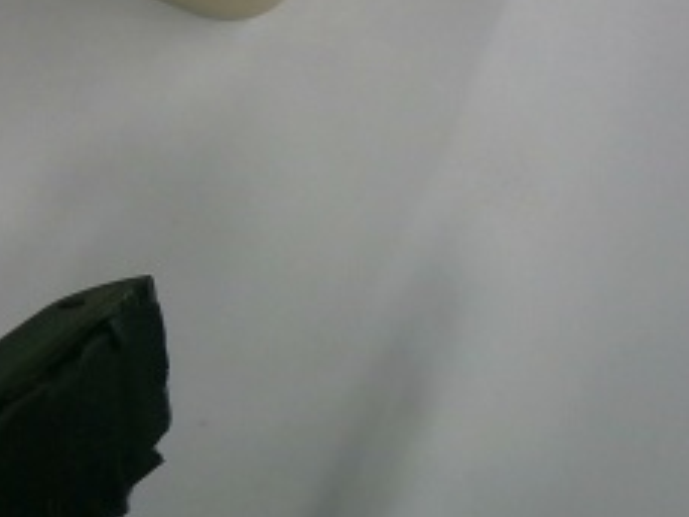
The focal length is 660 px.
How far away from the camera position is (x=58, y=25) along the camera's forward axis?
0.231 meters

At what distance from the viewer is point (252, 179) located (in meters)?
0.219

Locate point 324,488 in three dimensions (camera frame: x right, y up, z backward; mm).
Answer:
(-5, -67, -191)

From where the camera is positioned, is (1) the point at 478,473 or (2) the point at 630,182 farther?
(2) the point at 630,182

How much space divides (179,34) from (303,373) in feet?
0.402

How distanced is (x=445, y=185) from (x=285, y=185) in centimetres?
5.3

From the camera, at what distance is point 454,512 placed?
0.625ft

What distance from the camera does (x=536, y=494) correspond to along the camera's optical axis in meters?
0.193

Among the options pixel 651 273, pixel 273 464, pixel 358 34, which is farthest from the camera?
pixel 358 34

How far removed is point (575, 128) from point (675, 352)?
0.086m

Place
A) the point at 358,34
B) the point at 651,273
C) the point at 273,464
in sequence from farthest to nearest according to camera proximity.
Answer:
the point at 358,34
the point at 651,273
the point at 273,464

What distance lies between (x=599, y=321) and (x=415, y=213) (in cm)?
7.2

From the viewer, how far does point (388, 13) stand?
0.787 ft

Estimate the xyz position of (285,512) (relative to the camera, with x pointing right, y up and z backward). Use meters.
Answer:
(-0.016, -0.073, -0.189)

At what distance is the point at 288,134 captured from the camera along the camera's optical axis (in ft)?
0.735

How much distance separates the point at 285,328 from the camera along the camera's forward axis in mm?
205

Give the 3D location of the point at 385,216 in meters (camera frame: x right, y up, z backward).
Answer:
(0.014, 0.014, -0.217)

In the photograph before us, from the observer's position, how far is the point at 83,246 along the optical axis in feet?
0.687

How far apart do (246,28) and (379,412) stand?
138 mm

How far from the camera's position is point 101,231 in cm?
21.1

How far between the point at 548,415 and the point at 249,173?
0.123m

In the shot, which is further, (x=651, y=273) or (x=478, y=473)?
(x=651, y=273)

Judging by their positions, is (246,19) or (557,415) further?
(246,19)
